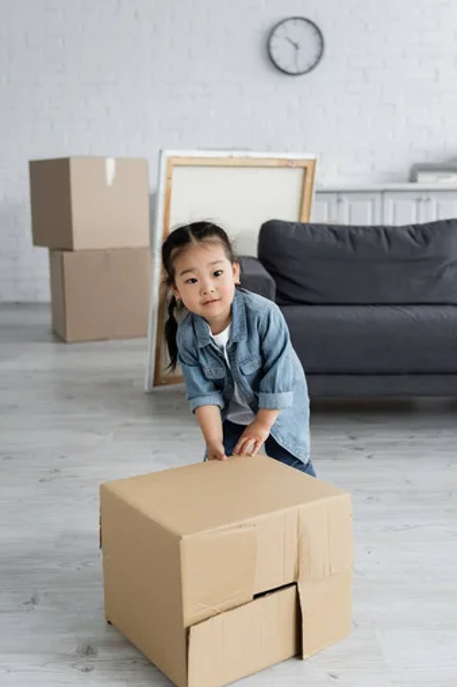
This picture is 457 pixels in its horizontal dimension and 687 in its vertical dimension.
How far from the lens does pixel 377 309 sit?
9.11ft

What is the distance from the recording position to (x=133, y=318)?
432 cm

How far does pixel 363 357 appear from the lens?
8.63 ft

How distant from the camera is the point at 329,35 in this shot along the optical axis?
203 inches

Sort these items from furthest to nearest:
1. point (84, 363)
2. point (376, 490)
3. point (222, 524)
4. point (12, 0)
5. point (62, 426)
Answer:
point (12, 0)
point (84, 363)
point (62, 426)
point (376, 490)
point (222, 524)

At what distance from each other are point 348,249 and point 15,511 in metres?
1.58

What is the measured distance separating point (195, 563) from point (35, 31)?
477 centimetres

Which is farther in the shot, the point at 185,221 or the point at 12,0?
the point at 12,0

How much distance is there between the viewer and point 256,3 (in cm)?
510

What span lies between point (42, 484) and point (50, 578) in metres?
0.56

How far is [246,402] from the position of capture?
5.65 ft

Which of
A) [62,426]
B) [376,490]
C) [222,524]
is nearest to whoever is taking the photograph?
[222,524]

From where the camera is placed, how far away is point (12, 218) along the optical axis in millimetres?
5348

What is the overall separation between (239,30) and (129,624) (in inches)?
178

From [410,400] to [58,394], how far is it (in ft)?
4.60

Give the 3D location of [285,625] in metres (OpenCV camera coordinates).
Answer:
(0.10, 0.48, 1.35)

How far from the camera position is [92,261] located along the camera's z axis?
166 inches

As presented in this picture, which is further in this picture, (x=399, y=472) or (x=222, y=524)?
(x=399, y=472)

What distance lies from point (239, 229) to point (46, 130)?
2.56 meters

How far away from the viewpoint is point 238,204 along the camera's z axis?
320 centimetres

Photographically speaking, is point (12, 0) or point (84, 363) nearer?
point (84, 363)

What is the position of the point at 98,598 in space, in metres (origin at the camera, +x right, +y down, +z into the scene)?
(-0.27, 0.52, 1.61)

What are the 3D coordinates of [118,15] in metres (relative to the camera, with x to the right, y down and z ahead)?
(-0.73, -2.17, 5.12)
